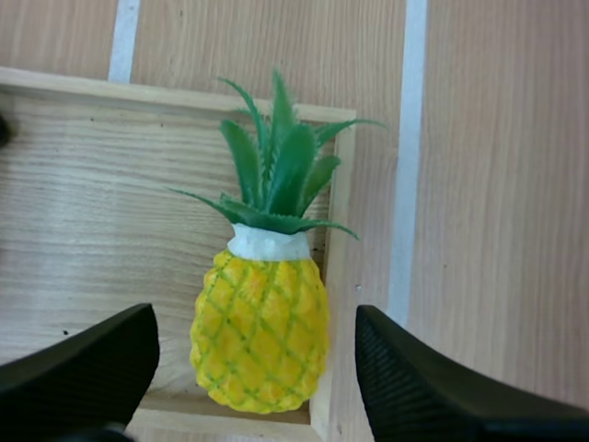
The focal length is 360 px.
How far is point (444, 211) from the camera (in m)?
0.198
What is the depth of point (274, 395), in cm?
12.9
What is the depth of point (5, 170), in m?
0.182
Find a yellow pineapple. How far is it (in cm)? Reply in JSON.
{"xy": [262, 336], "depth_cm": 12.7}
